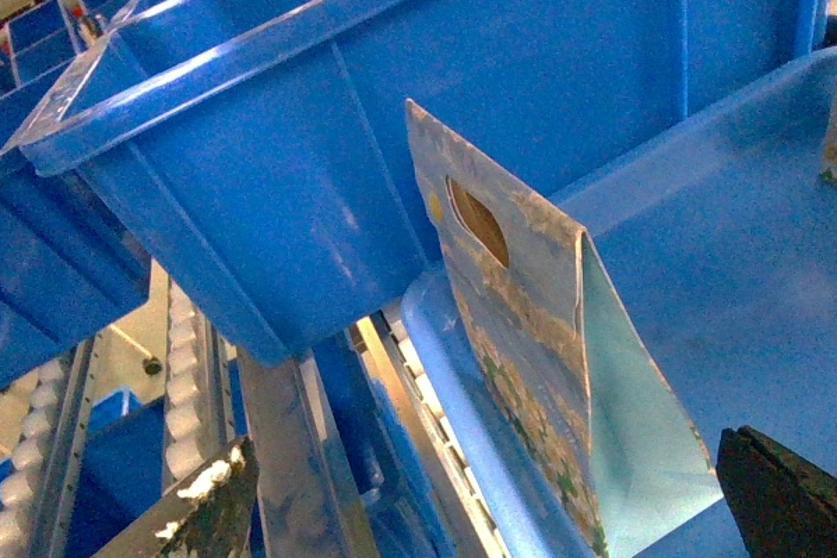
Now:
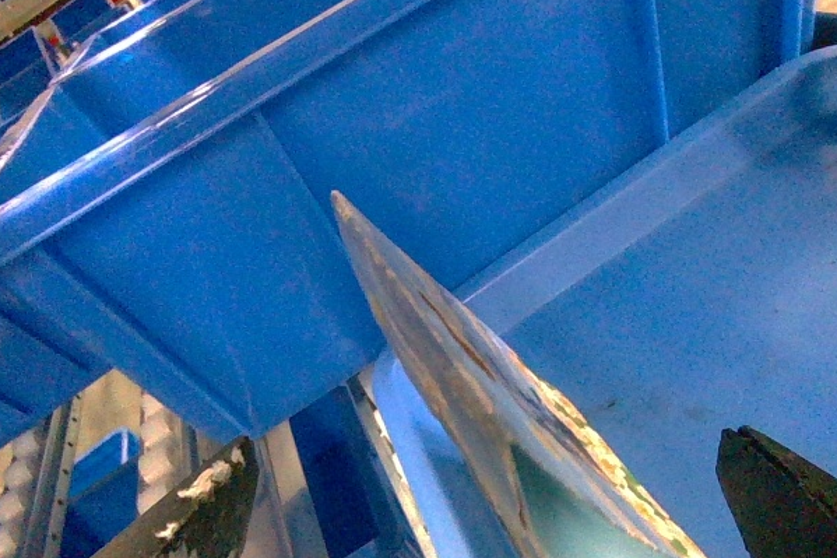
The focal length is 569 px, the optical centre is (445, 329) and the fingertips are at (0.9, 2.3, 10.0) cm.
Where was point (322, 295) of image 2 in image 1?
[358, 229]
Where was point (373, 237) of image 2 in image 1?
[444, 139]
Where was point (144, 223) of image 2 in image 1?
[224, 133]
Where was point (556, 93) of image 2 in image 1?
[591, 64]
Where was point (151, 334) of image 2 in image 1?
[213, 242]
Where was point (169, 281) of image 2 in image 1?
[237, 192]
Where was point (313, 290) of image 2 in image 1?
[354, 222]
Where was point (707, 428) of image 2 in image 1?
[704, 355]
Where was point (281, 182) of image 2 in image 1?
[347, 114]
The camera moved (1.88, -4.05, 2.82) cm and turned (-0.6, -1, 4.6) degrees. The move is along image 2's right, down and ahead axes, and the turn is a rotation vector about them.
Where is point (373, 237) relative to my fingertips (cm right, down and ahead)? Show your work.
In image 1: (444, 139)
Lens distortion: small
With the camera's turn undone = (444, 139) rotated by (0.6, 1, -4.6) degrees = (438, 133)
Shift in y = 133 - 237 = -104 px
Pixels from centre = 133 - 329 = -196 px
Depth = (focal length * move down - pixels from centre * move ahead) / shift = (569 * (-4.05) - (-196) * 2.82) / (-104) = (-2304.45 - (-552.72)) / (-104) = -1751.73 / (-104) = 16.8 cm
Right of the camera = (x - centre x) * depth / focal length = (373 - 445) * 16.8 / 569 = -2.1 cm
Down from the camera = (y - centre y) * depth / focal length = (237 - 329) * 16.8 / 569 = -2.7 cm
From the fingertips = (right, down, depth) - fingertips = (-2.1, -2.7, 16.8) - (0.9, 2.3, 10.0) = (-3.0, -5.0, 6.8) cm
Between the fingers? no
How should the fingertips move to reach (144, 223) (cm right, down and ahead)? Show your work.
In image 1: (224, 133)
Lens distortion: small
With the camera's turn undone = (224, 133) rotated by (0.6, 1, -4.6) degrees = (219, 146)
Shift in y = 146 - 223 = -77 px
Pixels from centre = 146 - 329 = -183 px
Depth = (focal length * move down - pixels from centre * move ahead) / shift = (569 * (-4.05) - (-183) * 2.82) / (-77) = (-2304.45 - (-516.06)) / (-77) = -1788.39 / (-77) = 23.2 cm
Right of the camera = (x - centre x) * depth / focal length = (144 - 445) * 23.2 / 569 = -12.3 cm
Down from the camera = (y - centre y) * depth / focal length = (223 - 329) * 23.2 / 569 = -4.3 cm
From the fingertips = (right, down, depth) - fingertips = (-12.3, -4.3, 23.2) - (0.9, 2.3, 10.0) = (-13.2, -6.6, 13.2) cm
Between the fingers? no
